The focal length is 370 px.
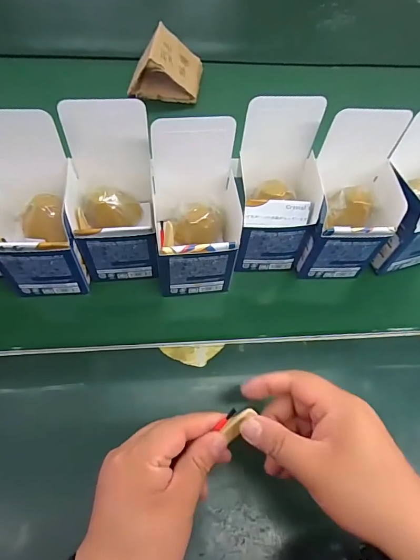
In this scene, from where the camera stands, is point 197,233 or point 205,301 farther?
point 205,301

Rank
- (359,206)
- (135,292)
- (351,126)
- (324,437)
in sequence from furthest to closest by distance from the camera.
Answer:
(135,292)
(359,206)
(351,126)
(324,437)

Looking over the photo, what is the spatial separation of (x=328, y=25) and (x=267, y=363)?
744 mm

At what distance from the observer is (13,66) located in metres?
0.69

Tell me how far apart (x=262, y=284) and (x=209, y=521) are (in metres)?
0.27

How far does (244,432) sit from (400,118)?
1.092 ft

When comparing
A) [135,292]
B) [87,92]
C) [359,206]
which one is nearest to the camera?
[359,206]

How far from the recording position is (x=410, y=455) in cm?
37.2

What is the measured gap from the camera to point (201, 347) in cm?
41.0

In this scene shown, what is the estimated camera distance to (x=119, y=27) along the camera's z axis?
82.1 cm

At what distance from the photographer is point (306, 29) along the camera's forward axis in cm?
85.0

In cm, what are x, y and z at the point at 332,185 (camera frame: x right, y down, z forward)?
(14.5, -11.2, 43.4)

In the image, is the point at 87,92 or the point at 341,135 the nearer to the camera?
the point at 341,135

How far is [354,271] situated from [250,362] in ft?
0.58

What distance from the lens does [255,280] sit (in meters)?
0.48

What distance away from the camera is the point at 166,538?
0.793 ft

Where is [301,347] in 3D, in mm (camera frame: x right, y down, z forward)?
(104, 77, 417)

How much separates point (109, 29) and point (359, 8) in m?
0.56

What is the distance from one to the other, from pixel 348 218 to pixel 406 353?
0.554 feet

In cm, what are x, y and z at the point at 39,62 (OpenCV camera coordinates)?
(-33.2, -42.3, 71.0)

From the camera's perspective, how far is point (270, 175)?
0.42m

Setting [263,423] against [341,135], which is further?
[341,135]

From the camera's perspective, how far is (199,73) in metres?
0.64
